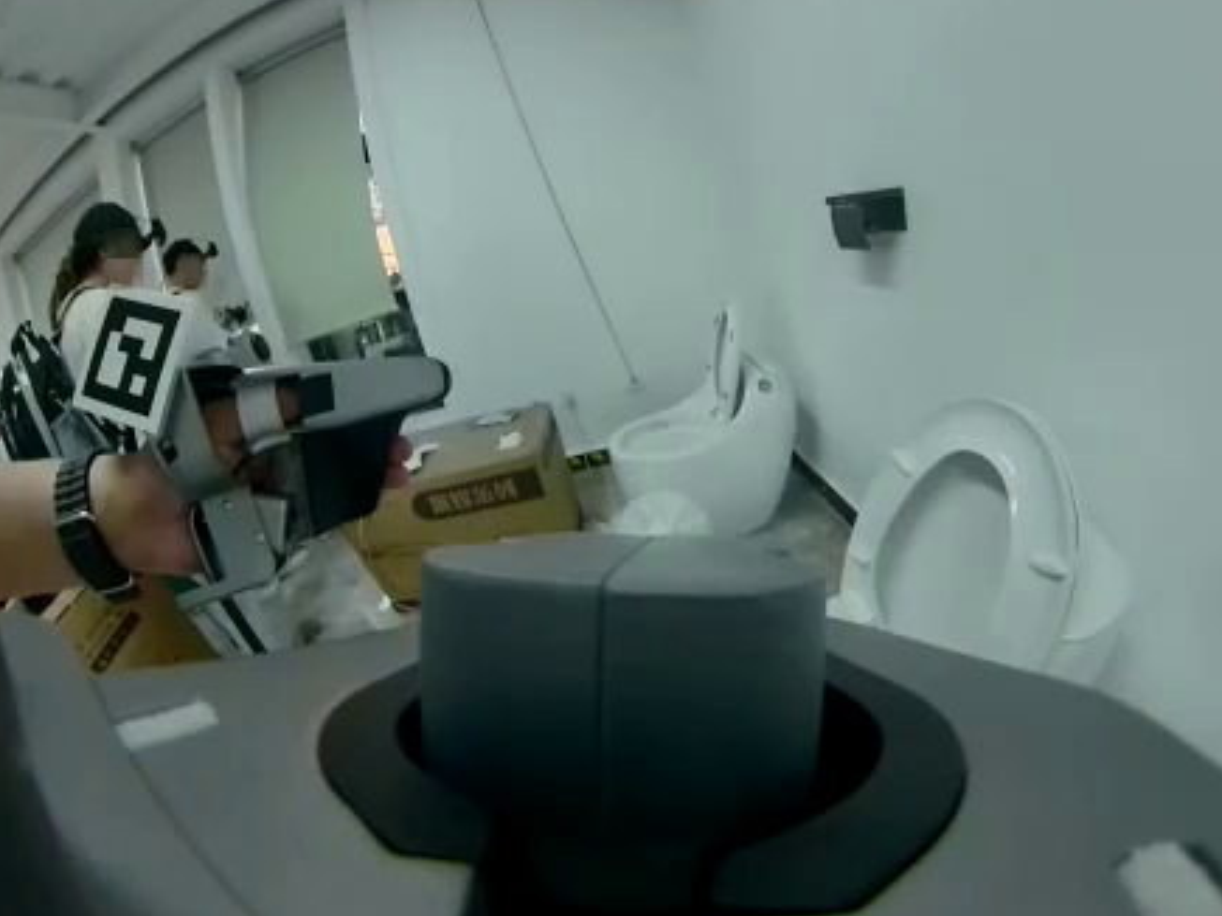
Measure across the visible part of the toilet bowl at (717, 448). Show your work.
Physical size ≈ 52.0 cm
Edge pixels: (680, 402), (782, 490)
Size in the image = √((782 − 680)² + (490 − 402)²) = 135 px
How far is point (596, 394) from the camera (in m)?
2.143
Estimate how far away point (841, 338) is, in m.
1.235
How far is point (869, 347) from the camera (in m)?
1.097
